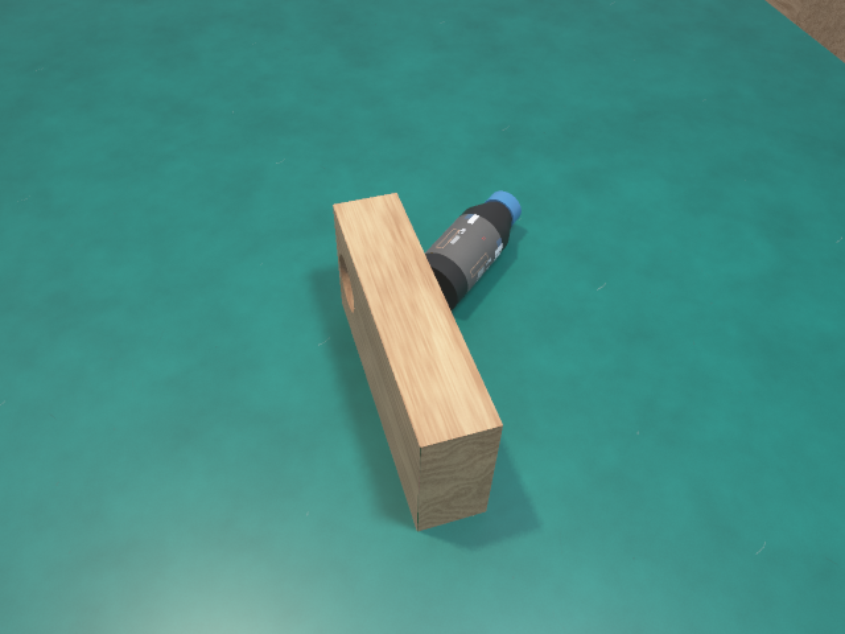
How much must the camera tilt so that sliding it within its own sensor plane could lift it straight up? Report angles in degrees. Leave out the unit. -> 49
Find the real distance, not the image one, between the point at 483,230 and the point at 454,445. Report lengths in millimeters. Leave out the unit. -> 227
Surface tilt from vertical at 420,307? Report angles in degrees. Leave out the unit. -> 90
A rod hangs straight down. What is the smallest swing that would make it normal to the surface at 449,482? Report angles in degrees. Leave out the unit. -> 90
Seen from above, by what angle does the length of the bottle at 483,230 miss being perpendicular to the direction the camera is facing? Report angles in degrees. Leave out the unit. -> 57
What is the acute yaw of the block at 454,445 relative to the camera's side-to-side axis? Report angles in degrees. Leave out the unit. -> 72
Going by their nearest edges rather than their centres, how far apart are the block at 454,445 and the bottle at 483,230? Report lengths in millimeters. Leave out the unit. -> 6
